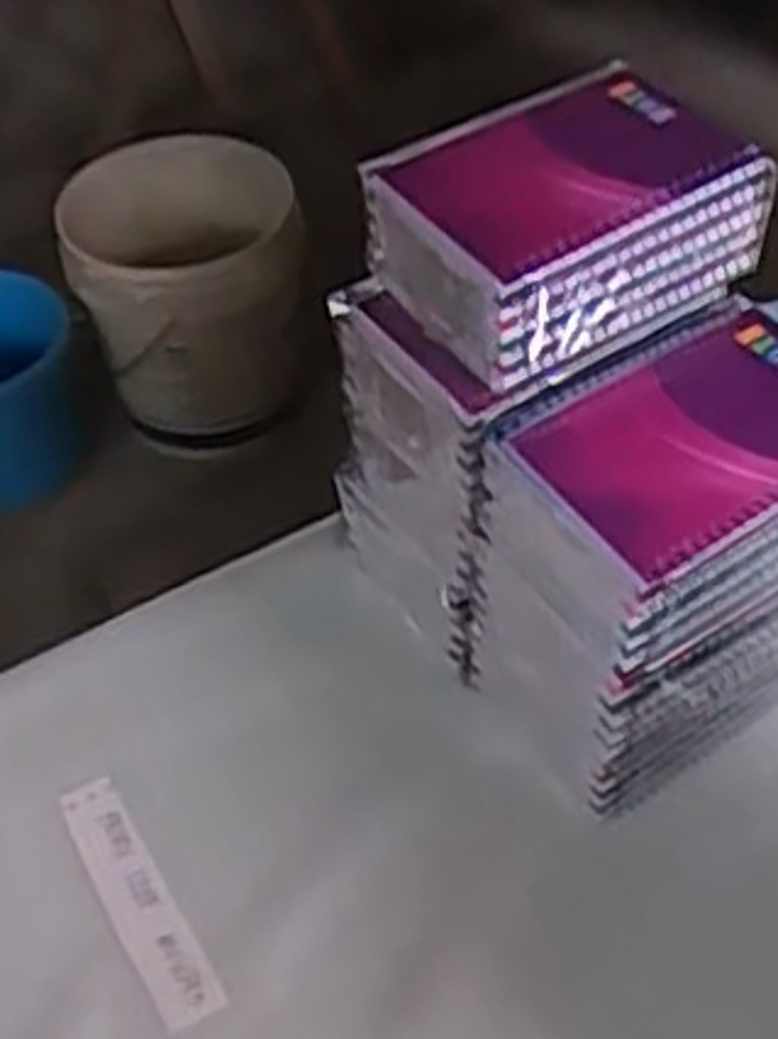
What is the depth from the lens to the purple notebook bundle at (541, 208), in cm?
57.1
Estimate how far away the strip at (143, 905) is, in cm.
59.1
